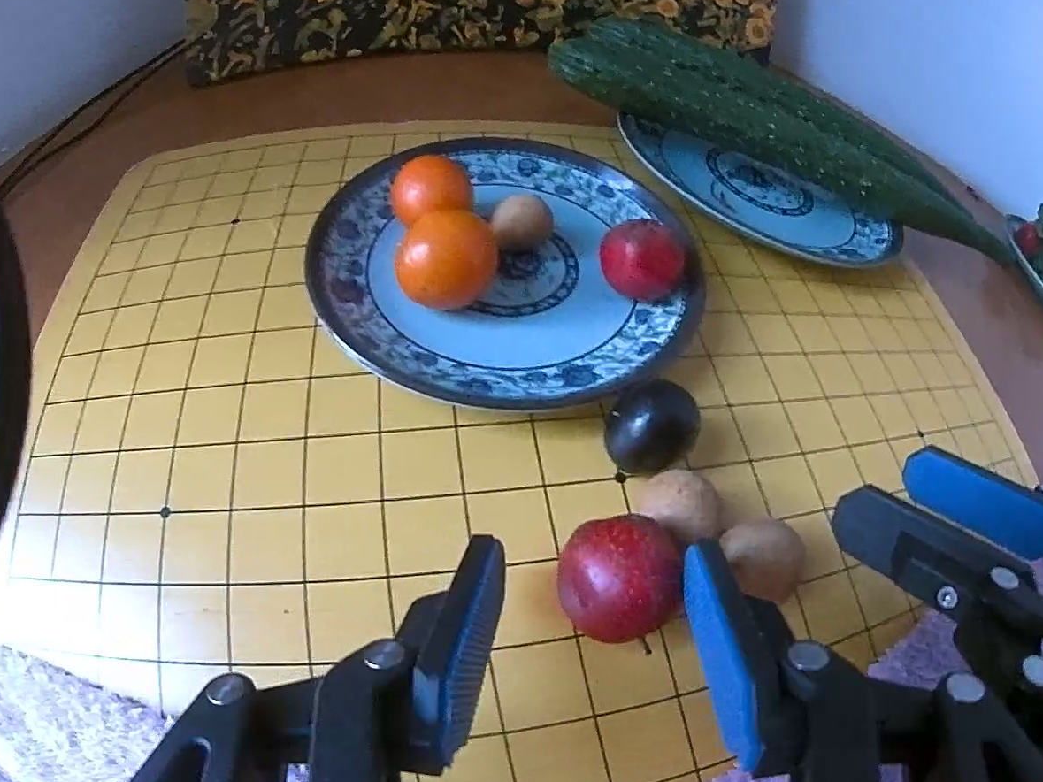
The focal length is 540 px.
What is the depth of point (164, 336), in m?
0.152
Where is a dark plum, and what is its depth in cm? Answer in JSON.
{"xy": [651, 425], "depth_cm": 14.8}
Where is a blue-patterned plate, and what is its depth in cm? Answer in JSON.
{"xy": [525, 366], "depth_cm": 17.3}
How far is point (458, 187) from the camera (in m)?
0.178
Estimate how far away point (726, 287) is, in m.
0.224
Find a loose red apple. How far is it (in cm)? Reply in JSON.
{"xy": [620, 576], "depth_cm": 11.5}
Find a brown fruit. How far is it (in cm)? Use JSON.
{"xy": [523, 220], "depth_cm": 18.7}
